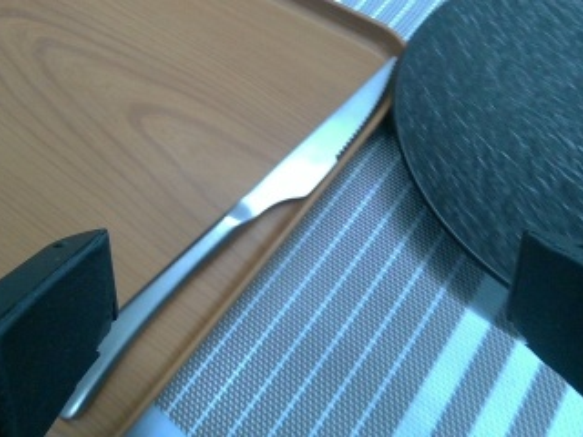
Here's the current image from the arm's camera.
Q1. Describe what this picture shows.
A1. A metal knife lies along the edge of a brown wood-grain tray, next to a dark round object on a striped woven surface, with dark gripper fingers at the sides of the view.

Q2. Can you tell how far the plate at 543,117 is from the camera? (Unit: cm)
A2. 20.2

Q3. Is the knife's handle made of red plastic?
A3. No, it's silver metal.

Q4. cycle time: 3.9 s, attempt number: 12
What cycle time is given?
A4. 3.9 s

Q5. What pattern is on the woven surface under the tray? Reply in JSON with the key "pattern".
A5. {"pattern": "stripes"}

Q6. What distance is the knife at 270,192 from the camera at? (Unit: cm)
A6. 19.3

